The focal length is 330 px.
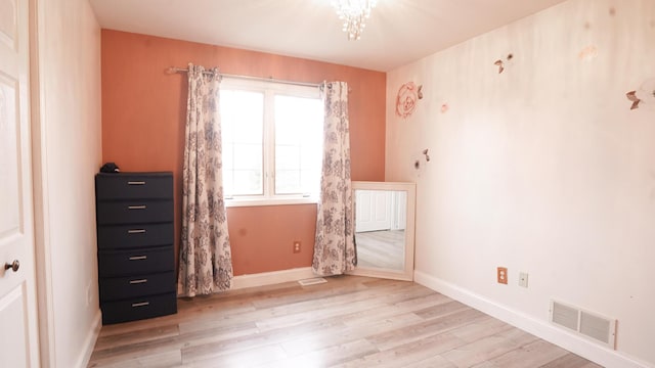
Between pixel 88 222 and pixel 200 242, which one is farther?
pixel 200 242

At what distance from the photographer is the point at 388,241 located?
387cm

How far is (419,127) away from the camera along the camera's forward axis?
367 centimetres

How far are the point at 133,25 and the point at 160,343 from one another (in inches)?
99.3

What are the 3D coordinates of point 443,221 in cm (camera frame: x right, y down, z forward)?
(117, 38, 339)

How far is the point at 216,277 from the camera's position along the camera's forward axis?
322 cm

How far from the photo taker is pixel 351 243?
3826 mm

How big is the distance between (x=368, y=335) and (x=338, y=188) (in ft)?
5.30

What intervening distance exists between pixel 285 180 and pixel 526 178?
2.29 metres

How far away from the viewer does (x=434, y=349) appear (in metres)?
2.36

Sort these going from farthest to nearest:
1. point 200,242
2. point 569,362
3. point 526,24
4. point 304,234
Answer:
1. point 304,234
2. point 200,242
3. point 526,24
4. point 569,362

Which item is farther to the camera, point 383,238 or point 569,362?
point 383,238

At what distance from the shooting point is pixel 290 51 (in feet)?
11.2

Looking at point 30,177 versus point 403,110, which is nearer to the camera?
point 30,177

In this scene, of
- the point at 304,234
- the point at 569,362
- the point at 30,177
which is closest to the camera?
the point at 30,177

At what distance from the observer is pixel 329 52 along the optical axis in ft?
11.3

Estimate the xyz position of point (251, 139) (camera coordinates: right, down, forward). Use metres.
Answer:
(-0.80, -0.47, 3.50)

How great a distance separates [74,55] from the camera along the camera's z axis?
2031 millimetres

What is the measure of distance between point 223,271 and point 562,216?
2864mm

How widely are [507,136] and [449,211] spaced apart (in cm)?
91

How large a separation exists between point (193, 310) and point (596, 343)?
119 inches

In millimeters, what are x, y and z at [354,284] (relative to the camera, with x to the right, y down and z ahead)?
(292, 1084, 3602)

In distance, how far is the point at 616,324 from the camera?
2111mm
